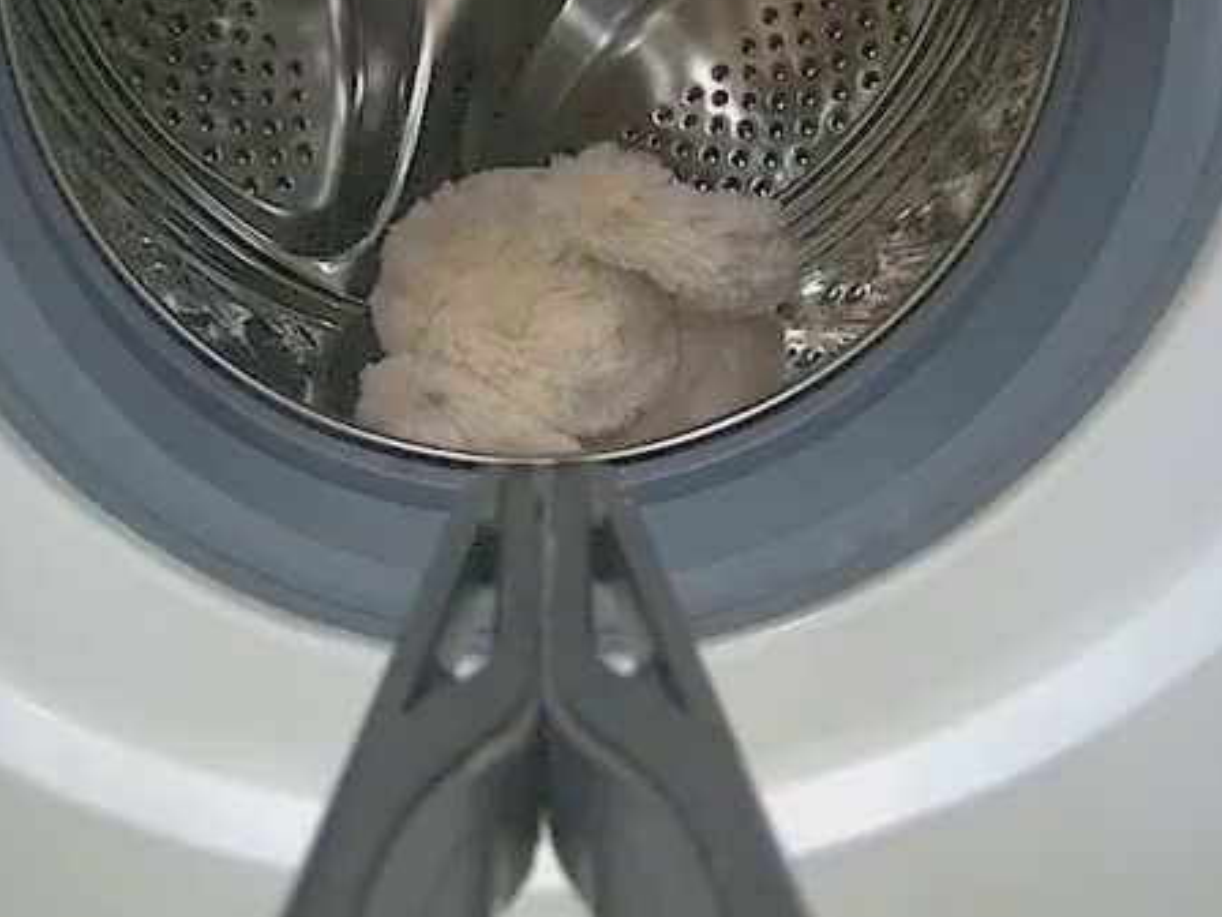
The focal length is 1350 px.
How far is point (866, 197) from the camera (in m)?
0.740
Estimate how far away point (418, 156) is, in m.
0.732
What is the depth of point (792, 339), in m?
0.476
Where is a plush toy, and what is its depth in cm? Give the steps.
Location: (568, 307)
Endpoints: (369, 300), (786, 300)
Span in the image = 786 - 369 = 417 px
Real span ≈ 15.4 cm
Distance from the camera = focal length * real span / span in the image = 1350 * 15.4 / 417 = 49.9 cm
